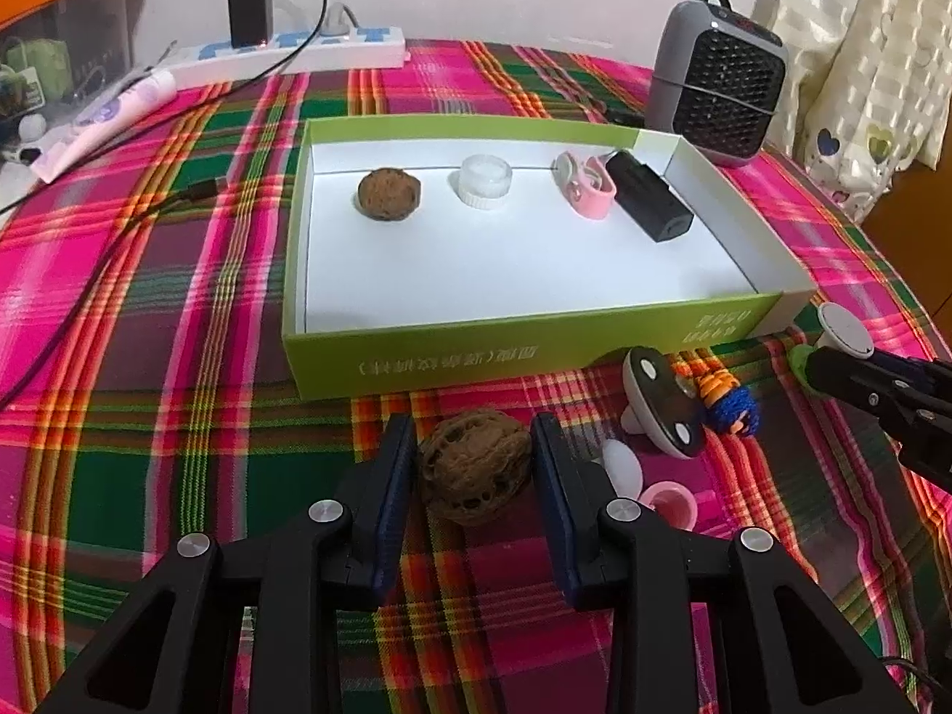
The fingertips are 1.7 cm off the table.
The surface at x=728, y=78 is 8.1 cm above the table.
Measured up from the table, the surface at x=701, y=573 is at 6.5 cm.
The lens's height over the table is 13.7 cm.
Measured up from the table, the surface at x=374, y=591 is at 5.6 cm.
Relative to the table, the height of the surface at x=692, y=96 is 5.6 cm.
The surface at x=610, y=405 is 0.0 cm above the table.
